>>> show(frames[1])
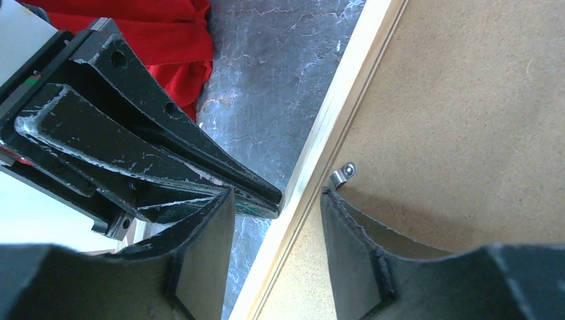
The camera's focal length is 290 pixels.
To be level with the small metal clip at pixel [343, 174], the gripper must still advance 0.3 in.
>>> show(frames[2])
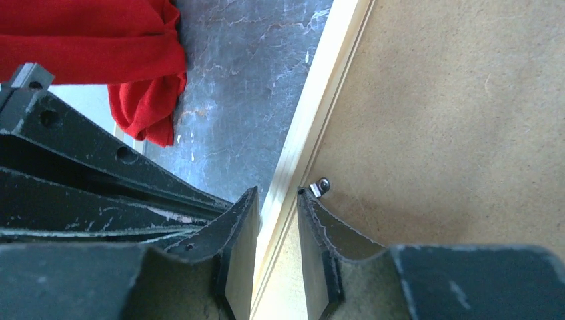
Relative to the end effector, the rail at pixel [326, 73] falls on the right.
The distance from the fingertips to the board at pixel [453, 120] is 3.4 in.
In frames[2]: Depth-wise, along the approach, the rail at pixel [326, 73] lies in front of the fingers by 1.3 in.
